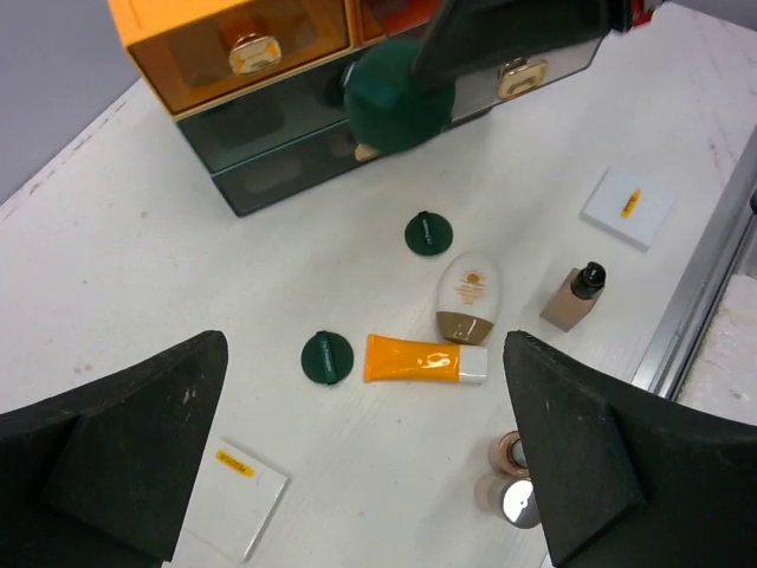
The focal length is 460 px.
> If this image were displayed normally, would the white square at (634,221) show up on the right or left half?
right
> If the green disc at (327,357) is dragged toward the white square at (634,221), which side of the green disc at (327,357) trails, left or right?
left
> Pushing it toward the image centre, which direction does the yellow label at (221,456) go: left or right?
right
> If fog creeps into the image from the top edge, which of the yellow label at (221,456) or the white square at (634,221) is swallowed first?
the white square
